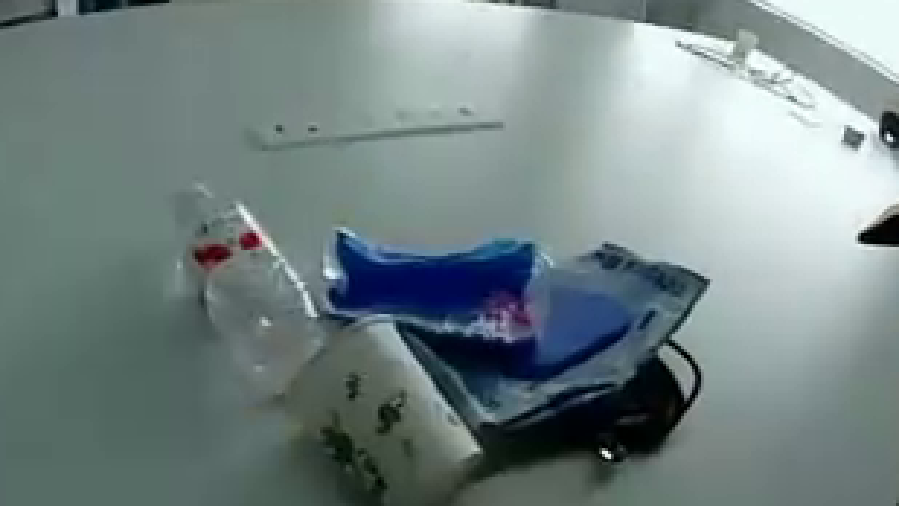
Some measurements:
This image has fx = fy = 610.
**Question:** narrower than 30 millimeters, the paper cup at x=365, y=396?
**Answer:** No.

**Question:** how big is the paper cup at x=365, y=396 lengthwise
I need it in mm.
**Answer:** 88 millimeters.

